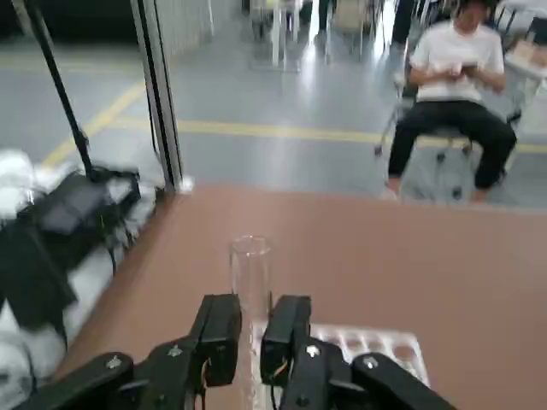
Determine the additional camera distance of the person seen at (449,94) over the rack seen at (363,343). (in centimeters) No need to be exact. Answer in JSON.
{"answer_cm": 153}
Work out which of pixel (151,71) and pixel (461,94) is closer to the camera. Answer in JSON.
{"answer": "pixel (151,71)"}
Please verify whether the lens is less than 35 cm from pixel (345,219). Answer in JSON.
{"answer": false}
